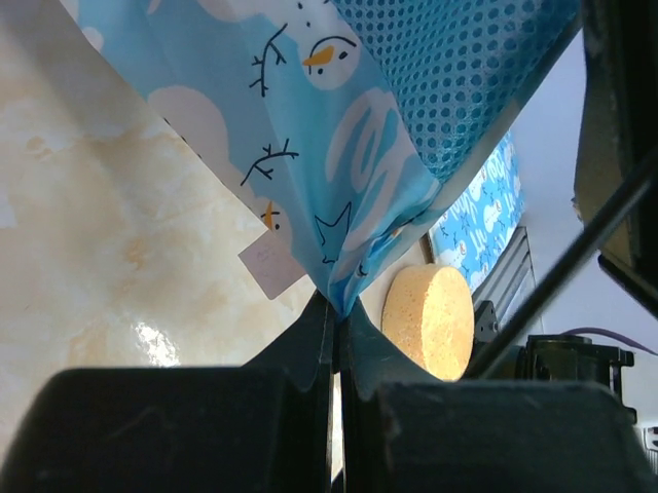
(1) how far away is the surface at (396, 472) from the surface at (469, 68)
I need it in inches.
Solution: approximately 3.8 in
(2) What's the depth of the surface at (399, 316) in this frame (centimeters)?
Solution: approximately 33.1 cm
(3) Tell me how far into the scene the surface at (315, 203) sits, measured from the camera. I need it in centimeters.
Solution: approximately 11.3 cm
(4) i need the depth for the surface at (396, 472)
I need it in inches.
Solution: approximately 1.2 in
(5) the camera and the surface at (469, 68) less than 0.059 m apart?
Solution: no
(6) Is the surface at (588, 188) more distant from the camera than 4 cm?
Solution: yes
